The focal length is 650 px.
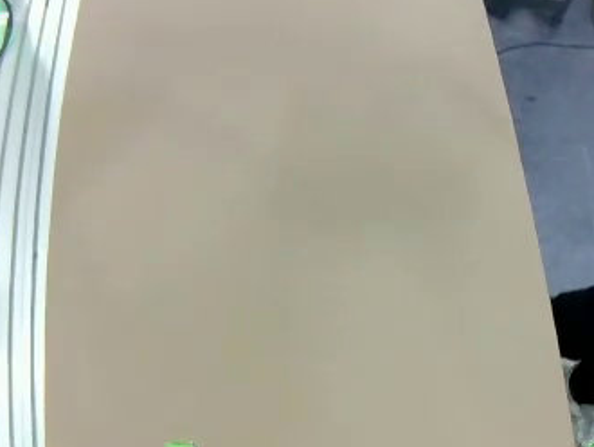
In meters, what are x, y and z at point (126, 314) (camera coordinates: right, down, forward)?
(-0.182, 0.094, 0.676)

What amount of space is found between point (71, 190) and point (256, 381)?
11.90 inches

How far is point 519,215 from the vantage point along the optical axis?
820 millimetres

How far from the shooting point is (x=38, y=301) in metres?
0.801

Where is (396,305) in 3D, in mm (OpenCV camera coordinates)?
(114, 93, 735)

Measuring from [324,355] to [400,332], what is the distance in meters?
0.094

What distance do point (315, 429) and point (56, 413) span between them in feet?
0.895

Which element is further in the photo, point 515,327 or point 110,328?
point 515,327

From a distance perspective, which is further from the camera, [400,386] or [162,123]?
[162,123]

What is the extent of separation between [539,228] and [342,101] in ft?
4.173

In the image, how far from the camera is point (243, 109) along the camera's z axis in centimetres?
80.3

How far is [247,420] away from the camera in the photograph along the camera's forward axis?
2.143 ft

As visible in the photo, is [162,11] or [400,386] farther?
[162,11]

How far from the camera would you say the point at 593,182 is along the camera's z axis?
2013mm

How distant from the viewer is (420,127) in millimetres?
842

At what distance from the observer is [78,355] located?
0.648 m

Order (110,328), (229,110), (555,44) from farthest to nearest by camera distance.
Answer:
(555,44), (229,110), (110,328)

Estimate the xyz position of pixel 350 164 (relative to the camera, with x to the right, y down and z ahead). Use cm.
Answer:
(6.4, -7.2, 79.8)

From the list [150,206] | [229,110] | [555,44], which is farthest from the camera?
[555,44]

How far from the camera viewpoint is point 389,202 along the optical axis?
2.582 feet

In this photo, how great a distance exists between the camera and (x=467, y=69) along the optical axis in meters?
0.901

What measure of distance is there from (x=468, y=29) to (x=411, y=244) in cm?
37.9

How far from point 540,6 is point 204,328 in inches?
84.00
